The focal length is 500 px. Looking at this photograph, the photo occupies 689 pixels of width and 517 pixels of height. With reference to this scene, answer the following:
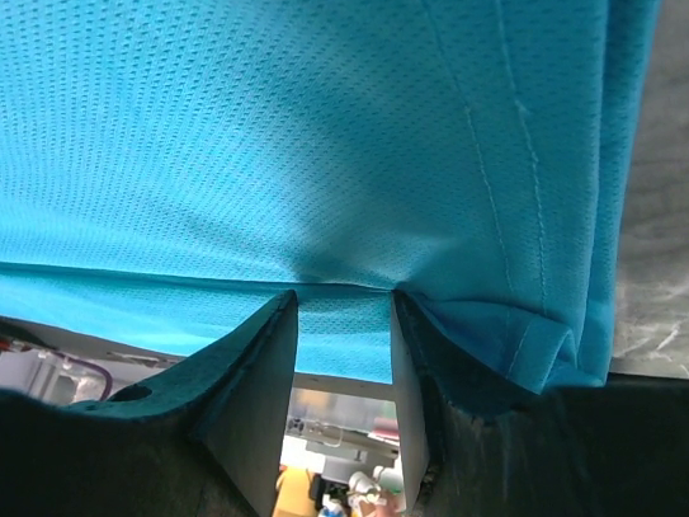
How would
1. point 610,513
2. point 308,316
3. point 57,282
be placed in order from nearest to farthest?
point 610,513 < point 308,316 < point 57,282

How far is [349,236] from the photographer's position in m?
0.114

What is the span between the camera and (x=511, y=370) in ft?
0.414

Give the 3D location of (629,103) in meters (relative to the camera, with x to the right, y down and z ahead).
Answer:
(0.037, -0.020, 0.062)

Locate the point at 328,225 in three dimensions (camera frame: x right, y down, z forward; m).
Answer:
(-0.004, -0.007, 0.111)

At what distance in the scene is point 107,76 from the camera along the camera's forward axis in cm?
8.4

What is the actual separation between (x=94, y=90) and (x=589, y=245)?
0.094 meters

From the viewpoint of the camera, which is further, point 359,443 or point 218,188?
point 359,443

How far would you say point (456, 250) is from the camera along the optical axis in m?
0.107

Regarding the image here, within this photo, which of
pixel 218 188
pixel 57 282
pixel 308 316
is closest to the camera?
pixel 218 188

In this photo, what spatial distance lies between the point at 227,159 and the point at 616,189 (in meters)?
0.070

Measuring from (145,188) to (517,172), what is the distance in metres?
0.083

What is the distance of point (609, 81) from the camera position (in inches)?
2.37

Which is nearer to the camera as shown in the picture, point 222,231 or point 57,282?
point 222,231

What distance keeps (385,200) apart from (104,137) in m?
0.058

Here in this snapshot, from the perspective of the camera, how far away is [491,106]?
0.224 ft

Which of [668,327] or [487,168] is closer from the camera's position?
[487,168]

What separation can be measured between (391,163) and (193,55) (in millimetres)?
36

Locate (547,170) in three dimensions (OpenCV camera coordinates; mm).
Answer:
(32, -14, 76)

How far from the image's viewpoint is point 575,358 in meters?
0.133

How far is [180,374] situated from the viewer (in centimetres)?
8.8

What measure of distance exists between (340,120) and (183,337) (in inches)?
7.30

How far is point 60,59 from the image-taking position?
0.271 ft
